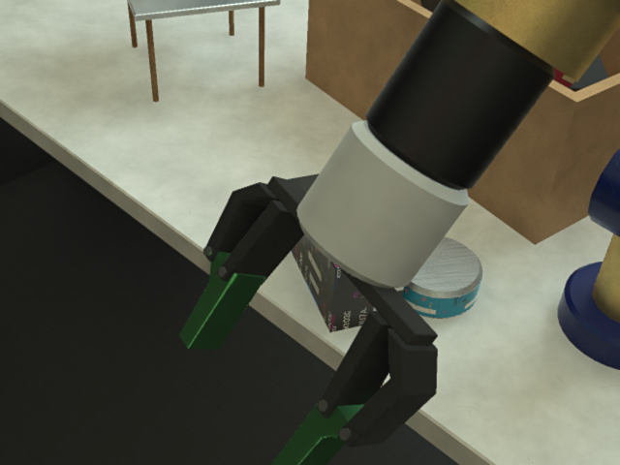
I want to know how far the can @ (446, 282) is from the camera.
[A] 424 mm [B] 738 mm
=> [B] 738 mm
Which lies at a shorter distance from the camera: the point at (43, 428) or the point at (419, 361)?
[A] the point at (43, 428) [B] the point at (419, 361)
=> [B] the point at (419, 361)
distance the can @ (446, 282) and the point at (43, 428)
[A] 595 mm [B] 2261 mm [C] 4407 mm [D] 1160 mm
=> [D] 1160 mm
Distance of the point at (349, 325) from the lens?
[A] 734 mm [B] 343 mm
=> [A] 734 mm
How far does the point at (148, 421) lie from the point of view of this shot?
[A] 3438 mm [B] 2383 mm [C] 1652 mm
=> [C] 1652 mm
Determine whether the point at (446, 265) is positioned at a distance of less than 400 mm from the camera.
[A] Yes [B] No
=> [B] No
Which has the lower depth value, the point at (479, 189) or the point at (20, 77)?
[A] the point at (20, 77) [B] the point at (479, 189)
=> [B] the point at (479, 189)
